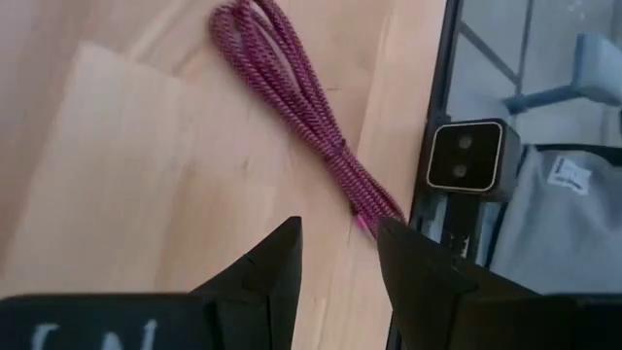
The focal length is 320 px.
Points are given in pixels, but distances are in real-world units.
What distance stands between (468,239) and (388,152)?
7.5 centimetres

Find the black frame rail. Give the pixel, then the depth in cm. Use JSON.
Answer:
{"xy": [442, 70], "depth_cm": 23.8}

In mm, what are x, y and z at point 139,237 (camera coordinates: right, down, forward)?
(-71, 24, 128)

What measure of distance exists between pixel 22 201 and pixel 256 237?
0.294 feet

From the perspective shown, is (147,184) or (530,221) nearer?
(147,184)

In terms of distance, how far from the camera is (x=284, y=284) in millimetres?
71

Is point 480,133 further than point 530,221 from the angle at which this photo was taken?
No

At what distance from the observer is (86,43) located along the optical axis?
0.383ft

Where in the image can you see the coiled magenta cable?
(303, 107)

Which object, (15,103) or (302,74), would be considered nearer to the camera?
(15,103)

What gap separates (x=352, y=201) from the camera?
0.607ft

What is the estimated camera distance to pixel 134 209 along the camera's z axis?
127 millimetres

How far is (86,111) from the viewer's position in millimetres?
117

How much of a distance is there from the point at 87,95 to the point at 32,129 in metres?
0.02

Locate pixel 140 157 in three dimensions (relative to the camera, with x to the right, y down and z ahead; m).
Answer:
(-0.071, -0.008, 0.128)

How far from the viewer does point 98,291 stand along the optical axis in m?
0.12

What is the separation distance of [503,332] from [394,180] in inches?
6.58

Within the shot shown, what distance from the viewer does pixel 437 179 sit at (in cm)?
21.0

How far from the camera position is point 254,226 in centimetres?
15.6
